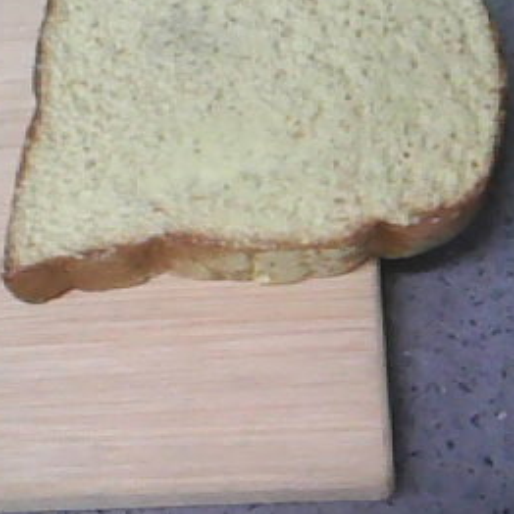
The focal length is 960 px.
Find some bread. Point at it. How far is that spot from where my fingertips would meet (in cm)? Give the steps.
Where the fingertips would meet: pixel (273, 436), depth: about 11.7 cm
Bread: pixel (269, 116), depth: about 27.9 cm
Ahead = object depth - fingertip depth = 27.9 - 11.7 = 16.2 cm
Right of the fingertips: about 0.3 cm
Down from the fingertips: about -4.8 cm
Total distance = sqrt(ahead^2 + right^2 + down^2) = sqrt(16.2^2 + 0.3^2 + (-4.8)^2) = 16.9 cm
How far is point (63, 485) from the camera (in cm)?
24.9
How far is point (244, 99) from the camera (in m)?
0.284
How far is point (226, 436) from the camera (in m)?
0.249
